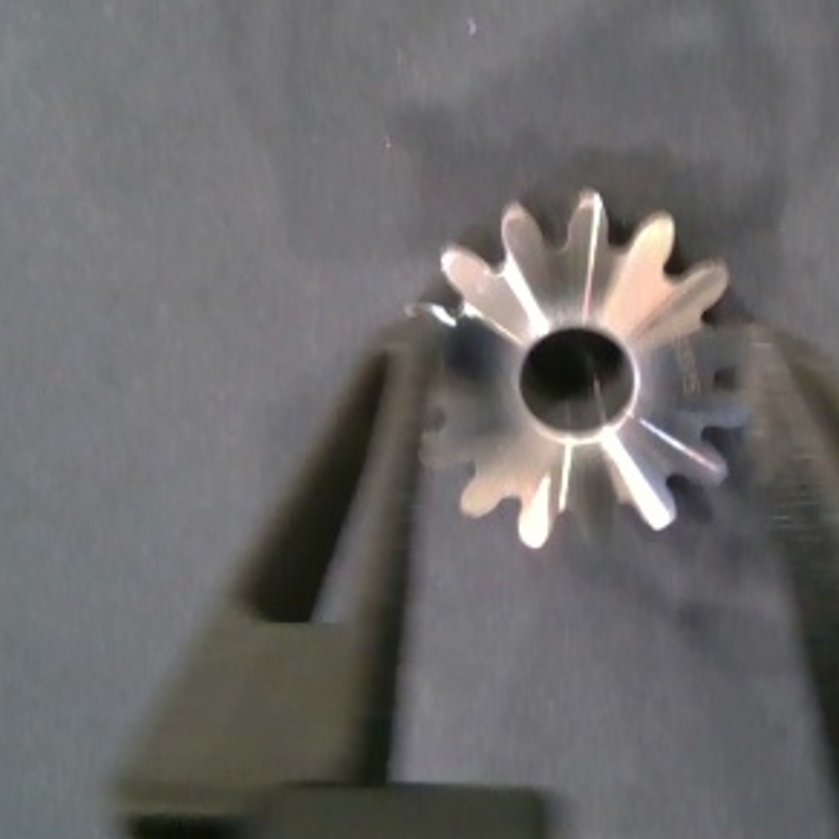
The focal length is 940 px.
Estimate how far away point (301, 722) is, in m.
0.070
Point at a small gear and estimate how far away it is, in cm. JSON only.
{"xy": [578, 402], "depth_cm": 14.1}
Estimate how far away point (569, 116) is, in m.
0.153
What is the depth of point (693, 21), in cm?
14.9
